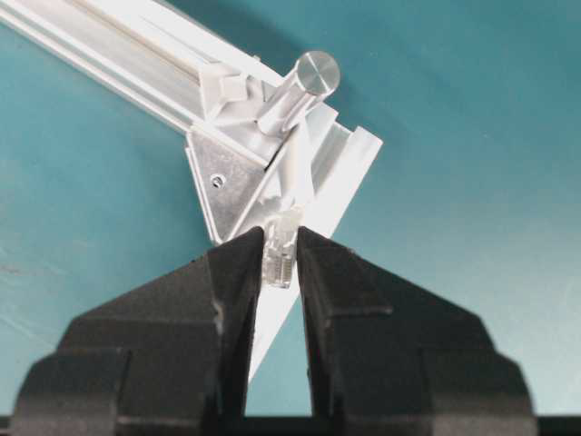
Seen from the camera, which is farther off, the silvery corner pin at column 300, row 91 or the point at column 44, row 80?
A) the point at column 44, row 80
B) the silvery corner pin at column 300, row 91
A
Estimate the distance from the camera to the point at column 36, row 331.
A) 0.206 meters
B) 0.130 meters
A
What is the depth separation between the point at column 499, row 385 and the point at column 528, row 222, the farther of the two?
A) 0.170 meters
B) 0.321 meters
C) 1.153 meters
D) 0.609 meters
A
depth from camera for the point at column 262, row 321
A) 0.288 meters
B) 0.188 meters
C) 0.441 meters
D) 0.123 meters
B
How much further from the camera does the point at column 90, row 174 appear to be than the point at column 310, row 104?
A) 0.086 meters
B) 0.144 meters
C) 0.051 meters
C
